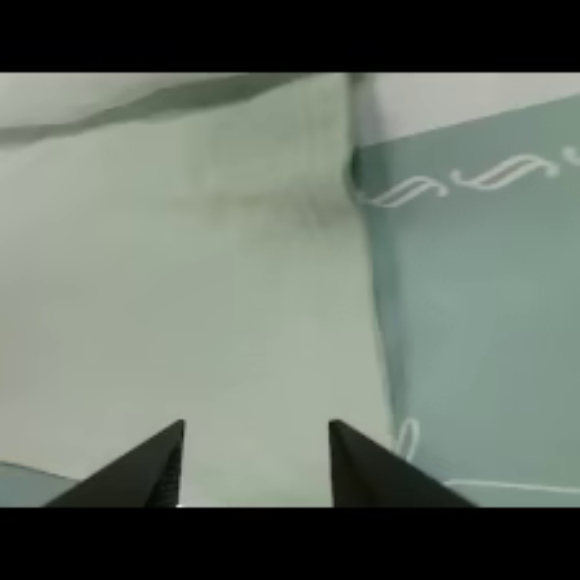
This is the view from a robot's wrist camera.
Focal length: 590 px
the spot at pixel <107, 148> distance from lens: 29.0 cm
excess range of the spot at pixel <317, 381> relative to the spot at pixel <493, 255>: 5.4 cm
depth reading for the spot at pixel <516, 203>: 20.2 cm
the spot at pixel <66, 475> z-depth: 39.1 cm
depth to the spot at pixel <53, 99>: 29.8 cm
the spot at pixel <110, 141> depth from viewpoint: 28.8 cm
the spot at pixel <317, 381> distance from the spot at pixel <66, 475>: 21.1 cm
